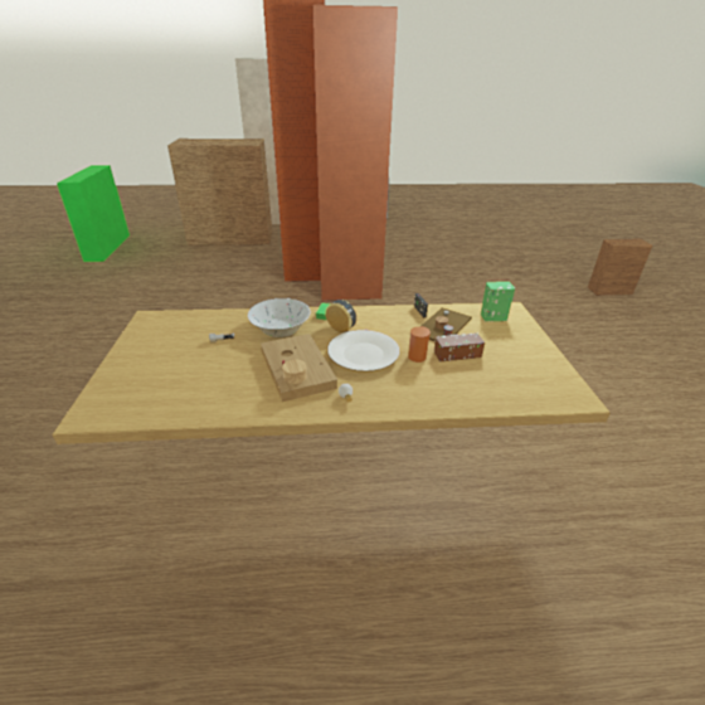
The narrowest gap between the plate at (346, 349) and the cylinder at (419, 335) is 22mm.
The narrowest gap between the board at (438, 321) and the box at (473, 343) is 22mm.
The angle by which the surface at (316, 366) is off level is 0 degrees.
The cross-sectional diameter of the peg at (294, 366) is 52mm.
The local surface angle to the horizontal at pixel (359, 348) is 2 degrees.
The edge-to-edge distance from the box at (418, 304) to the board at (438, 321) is 11mm.
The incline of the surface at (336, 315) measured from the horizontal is 90 degrees.
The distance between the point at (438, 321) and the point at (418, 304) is 116mm.
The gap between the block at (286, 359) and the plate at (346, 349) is 20mm.
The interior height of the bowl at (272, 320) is 43mm.
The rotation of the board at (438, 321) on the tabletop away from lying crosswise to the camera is 55 degrees.
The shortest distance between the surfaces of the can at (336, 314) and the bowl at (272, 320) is 41mm.
